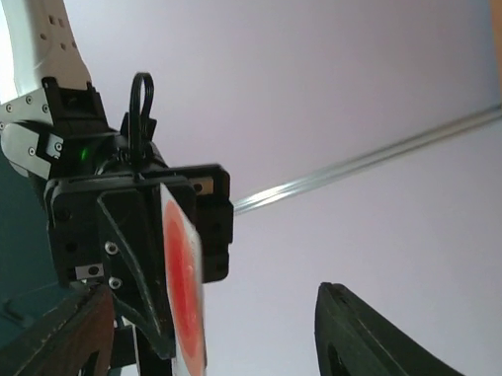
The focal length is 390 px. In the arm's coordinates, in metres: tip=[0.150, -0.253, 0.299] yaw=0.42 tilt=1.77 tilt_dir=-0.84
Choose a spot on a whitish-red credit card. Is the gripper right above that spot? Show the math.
Whitish-red credit card: pixel (183, 249)
Where the gripper would land: (214, 304)
Error right in the picture ≈ -0.002 m
Error up in the picture ≈ -0.019 m (as if seen from straight overhead; perspective puts the point's pixel above the landing spot)
Picture right, in the arm's axes = (cos(yaw), sin(yaw)) = (cos(0.42), sin(0.42)) = (0.913, 0.408)
Picture up, in the arm's axes = (-sin(yaw), cos(yaw)) = (-0.408, 0.913)
Move = error right × picture right + error up × picture up = -0.002 × (0.913, 0.408) + (-0.019) × (-0.408, 0.913) = (0.006, -0.018) m
Target = tip + move = (0.150, -0.253) + (0.006, -0.018) = (0.156, -0.271) m
Length of the move = √(0.006² + (-0.018)²) = 0.019 m
Lined up (within 0.02 m)? 0.019 < 0.02, so yes
